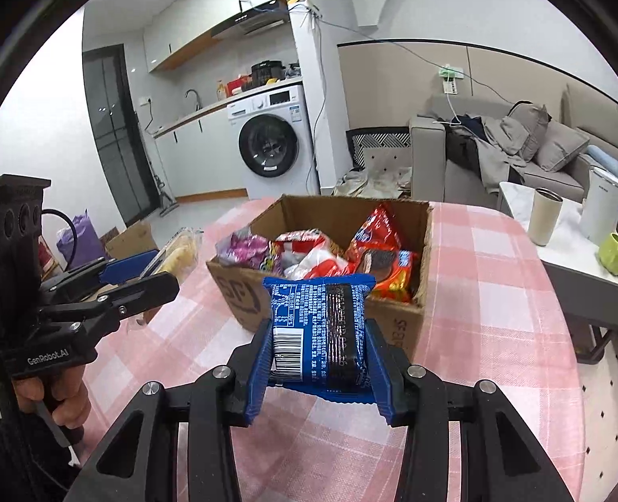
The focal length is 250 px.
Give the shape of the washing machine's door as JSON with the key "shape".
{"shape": "round"}
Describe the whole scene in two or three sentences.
A black gripper holds a blue packet above a table with a pink and white checked cloth, in front of an open box of colourful packets. Another gripper with a hand behind it reaches in from the left. In the background are a kitchen counter with a front-loading washing machine and a grey sofa with cushions.
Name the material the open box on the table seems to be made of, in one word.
Cardboard
Compare the surface at (x=323, y=258) with the blue snack packet at pixel (x=319, y=329): which one is closer to the camera?
the blue snack packet at pixel (x=319, y=329)
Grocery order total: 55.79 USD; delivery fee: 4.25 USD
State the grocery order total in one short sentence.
The grocery order total is 55.79 USD.
